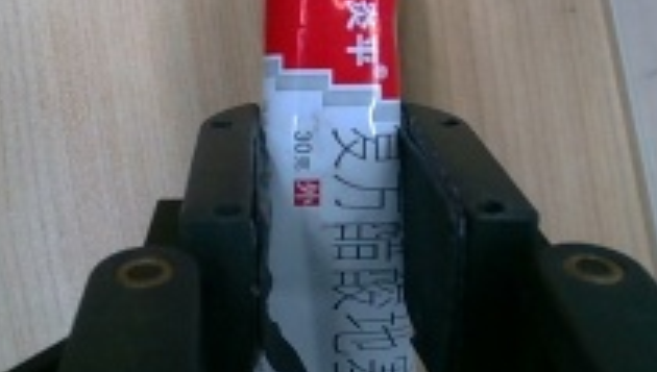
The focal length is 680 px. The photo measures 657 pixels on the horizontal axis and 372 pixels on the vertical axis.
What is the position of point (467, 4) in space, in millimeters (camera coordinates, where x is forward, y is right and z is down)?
(138, 28, -37)

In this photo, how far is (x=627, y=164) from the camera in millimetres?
143

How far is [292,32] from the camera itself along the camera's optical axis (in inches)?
3.34

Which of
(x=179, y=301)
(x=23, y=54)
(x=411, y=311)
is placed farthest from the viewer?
(x=23, y=54)

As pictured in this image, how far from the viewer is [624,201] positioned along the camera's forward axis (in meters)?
0.14

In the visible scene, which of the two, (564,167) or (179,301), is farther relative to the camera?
(564,167)

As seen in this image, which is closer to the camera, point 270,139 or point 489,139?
point 270,139

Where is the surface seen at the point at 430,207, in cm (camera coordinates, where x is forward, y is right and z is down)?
(8.0, 1.1, 0.2)

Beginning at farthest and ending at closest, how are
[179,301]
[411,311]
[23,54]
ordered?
[23,54] > [411,311] > [179,301]

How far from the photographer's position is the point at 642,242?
0.473 feet

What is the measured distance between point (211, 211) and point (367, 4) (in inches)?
1.33

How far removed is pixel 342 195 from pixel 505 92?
2.59 inches

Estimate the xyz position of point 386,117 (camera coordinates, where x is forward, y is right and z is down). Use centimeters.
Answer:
(8.9, 0.7, -0.9)

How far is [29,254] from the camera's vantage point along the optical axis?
0.13 metres

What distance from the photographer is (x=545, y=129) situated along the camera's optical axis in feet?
0.46

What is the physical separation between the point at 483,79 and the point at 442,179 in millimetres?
66

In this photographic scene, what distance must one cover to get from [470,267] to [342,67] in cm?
3.0

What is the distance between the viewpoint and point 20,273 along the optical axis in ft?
0.43

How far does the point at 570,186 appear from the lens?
14.2cm

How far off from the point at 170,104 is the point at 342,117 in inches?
2.26

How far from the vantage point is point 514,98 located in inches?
5.50

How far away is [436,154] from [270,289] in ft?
0.09

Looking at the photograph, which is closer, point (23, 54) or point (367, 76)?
point (367, 76)
